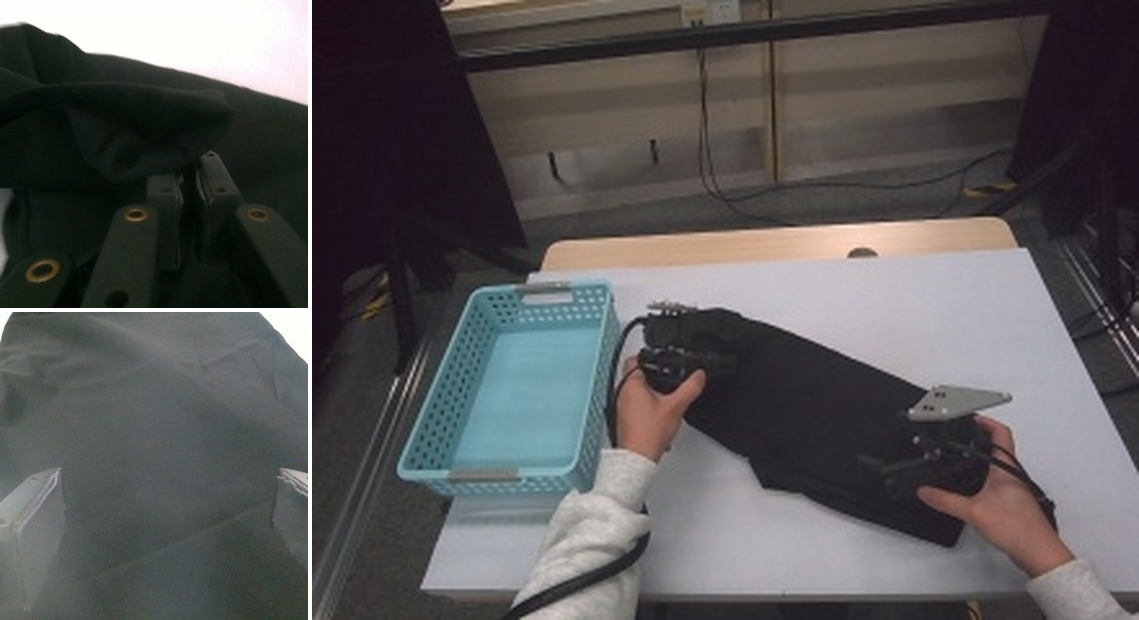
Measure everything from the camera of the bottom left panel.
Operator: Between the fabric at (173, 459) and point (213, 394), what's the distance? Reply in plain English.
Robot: 0.052 meters
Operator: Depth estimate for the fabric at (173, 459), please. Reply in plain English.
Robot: Around 0.169 meters.
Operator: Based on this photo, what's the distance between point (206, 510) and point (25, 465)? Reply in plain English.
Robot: Around 0.130 meters, point to point.
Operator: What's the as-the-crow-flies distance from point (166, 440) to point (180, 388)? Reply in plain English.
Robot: approx 0.040 meters
